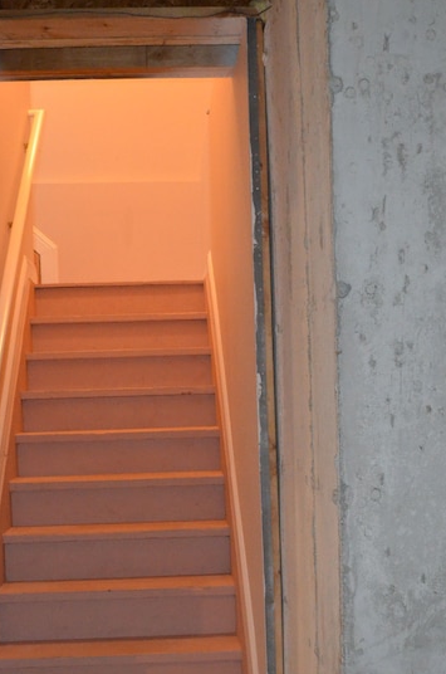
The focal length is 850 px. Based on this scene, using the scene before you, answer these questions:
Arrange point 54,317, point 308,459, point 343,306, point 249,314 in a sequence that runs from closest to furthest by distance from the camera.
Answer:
point 343,306 < point 308,459 < point 249,314 < point 54,317

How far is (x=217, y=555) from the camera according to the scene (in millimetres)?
3367

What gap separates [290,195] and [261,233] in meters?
0.38

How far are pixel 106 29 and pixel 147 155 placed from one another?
3854 millimetres

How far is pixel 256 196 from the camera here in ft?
8.82

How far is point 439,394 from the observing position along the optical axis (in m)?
1.74

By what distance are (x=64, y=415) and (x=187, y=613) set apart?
1334 millimetres

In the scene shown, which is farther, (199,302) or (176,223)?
(176,223)

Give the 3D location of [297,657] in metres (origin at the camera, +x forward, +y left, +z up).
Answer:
(2.27, -0.20, -0.88)

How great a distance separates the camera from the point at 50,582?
3.25m

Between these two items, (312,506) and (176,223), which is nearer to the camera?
(312,506)

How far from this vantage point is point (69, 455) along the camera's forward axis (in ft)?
12.6

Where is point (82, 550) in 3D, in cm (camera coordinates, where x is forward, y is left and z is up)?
(334, 56, -85)

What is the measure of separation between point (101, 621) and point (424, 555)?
5.77 ft

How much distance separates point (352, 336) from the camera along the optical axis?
1733mm

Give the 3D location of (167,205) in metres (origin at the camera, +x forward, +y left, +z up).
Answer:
(6.41, 0.41, 0.95)

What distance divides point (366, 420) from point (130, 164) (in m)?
5.04

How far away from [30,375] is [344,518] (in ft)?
9.65

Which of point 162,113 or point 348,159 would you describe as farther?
point 162,113

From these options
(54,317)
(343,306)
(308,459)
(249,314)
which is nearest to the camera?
(343,306)

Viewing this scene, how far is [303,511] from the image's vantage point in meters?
2.14

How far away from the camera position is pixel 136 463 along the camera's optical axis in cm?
383

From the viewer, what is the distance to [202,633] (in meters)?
3.12
